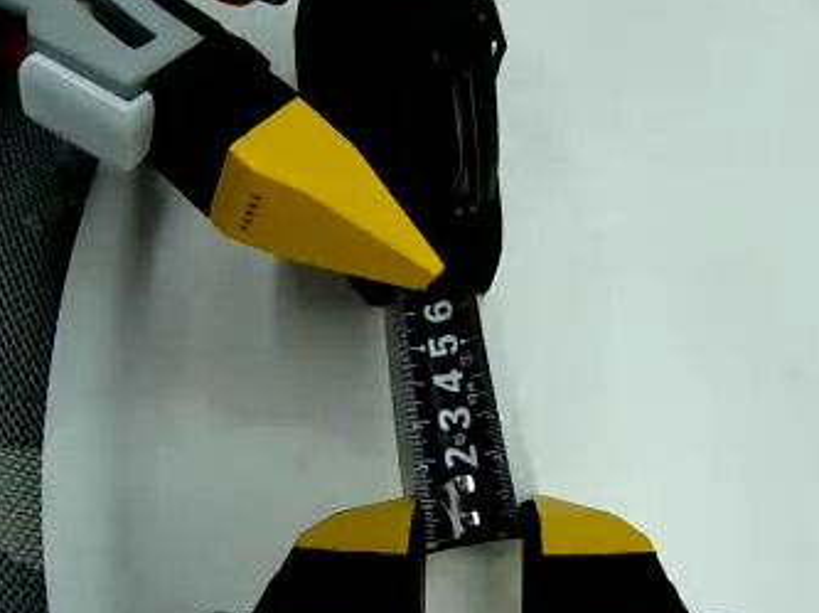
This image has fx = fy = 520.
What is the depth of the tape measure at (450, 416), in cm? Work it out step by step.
Real span ≈ 2.3 cm
Edges: (402, 426), (496, 407)
Span in the image = √((496 - 402)² + (426 - 407)²) = 96 px
Distance from the camera = focal length × real span / span in the image = 520 × 2.3 / 96 = 12.5 cm
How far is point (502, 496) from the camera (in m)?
0.107
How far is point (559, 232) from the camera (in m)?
0.165
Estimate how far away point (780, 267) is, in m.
0.158
